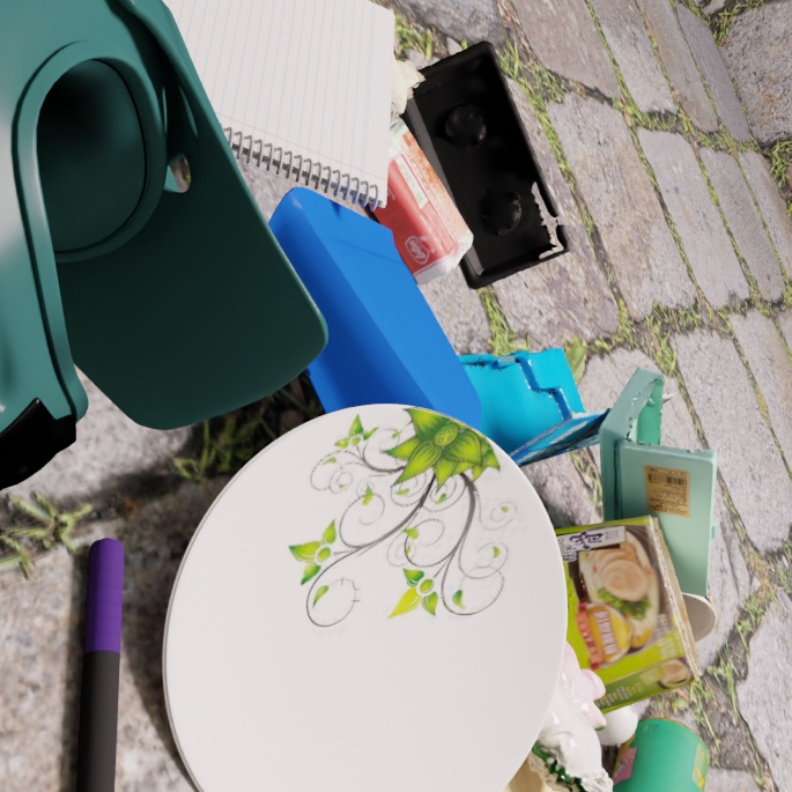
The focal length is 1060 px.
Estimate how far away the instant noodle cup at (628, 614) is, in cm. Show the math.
Edge pixels: (592, 524), (648, 699)
Real span ≈ 12.9 cm
Apparent span = √((648 - 592)² + (699 - 524)²) = 184 px
Depth = focal length · real span / apparent span = 1060 · 12.9 / 184 = 74.3 cm
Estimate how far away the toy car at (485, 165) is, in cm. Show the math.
Edge pixels: (438, 60), (524, 270)
Real span ≈ 19.6 cm
Apparent span = √((524 - 438)² + (270 - 60)²) = 227 px
Depth = focal length · real span / apparent span = 1060 · 19.6 / 227 = 91.5 cm
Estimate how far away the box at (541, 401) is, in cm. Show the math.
Edge pixels: (459, 358), (598, 443)
Real span ≈ 12.5 cm
Apparent span = √((598 - 459)² + (443 - 358)²) = 163 px
Depth = focal length · real span / apparent span = 1060 · 12.5 / 163 = 81.3 cm
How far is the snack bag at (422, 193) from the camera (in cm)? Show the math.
Edge pixels: (390, 129), (467, 252)
Real span ≈ 11.2 cm
Apparent span = √((467 - 390)² + (252 - 129)²) = 145 px
Depth = focal length · real span / apparent span = 1060 · 11.2 / 145 = 81.9 cm
